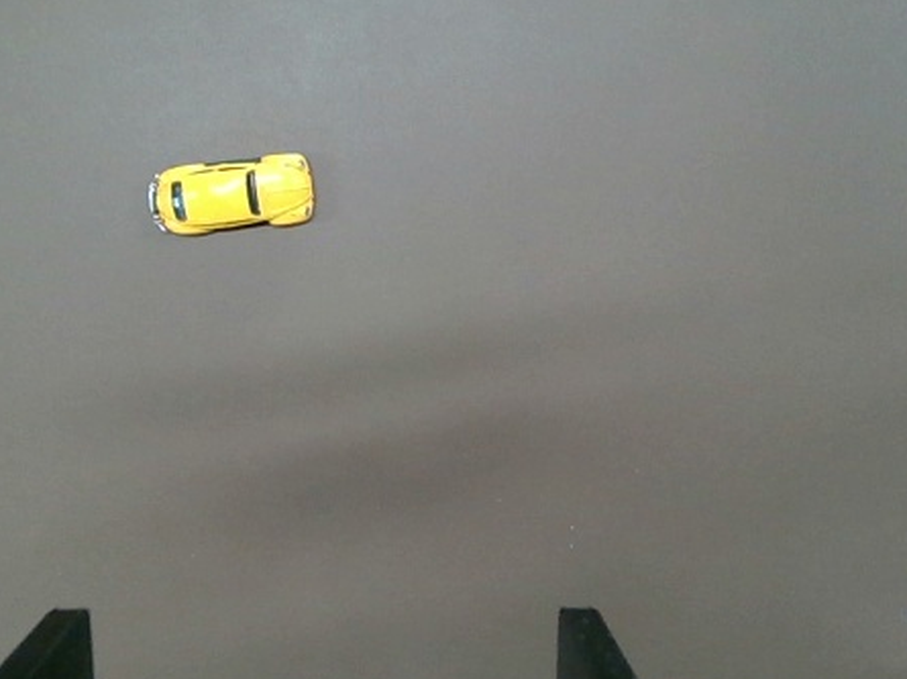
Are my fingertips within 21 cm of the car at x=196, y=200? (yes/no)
No
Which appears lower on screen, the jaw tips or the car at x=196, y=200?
The jaw tips
